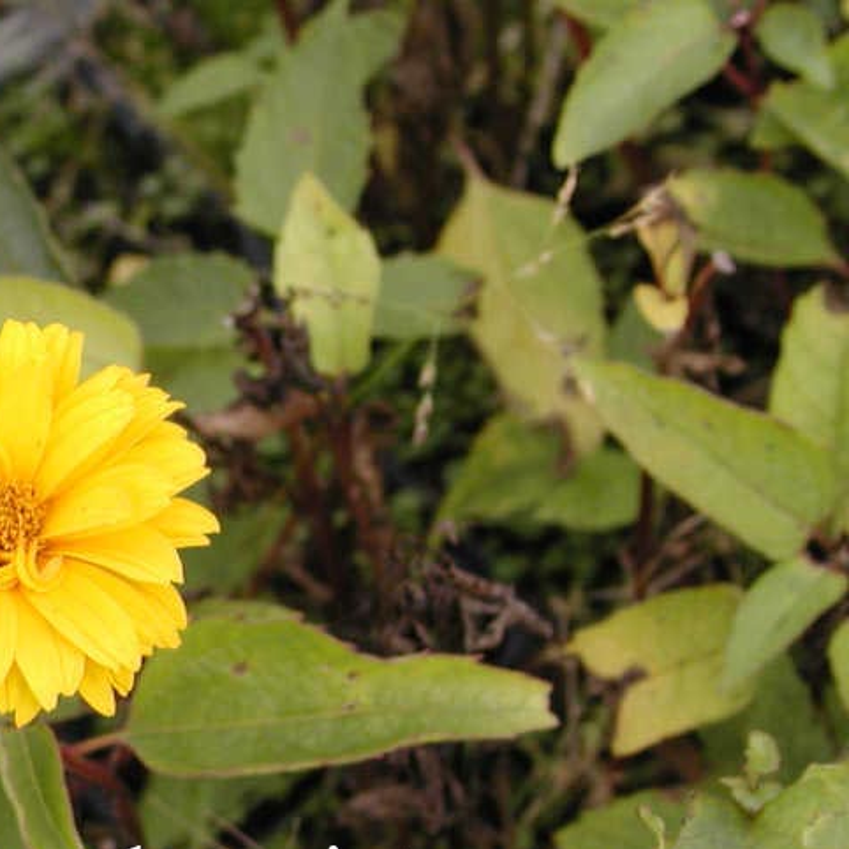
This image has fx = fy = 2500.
Query: Would a 1 cm slot accommodate the green leaf at pixel (310, 698) widthwise?
Result: No.
Query: How big is the green leaf at pixel (310, 698) along its longest side? [cm] Digits only.
Result: 7.7
Query: Which is nearer to the camera, would you say: the yellow petal at pixel (127, 553) or the green leaf at pixel (310, 698)?
Result: yellow petal
Query: In the real world, how wide is the yellow petal at pixel (127, 553)? [cm] Digits only.
Result: 0.8
Query: Find the real distance, not the image one, between the yellow petal at pixel (127, 553) and the green leaf at pixel (310, 698). [cm] Digits only.
Result: 7.8
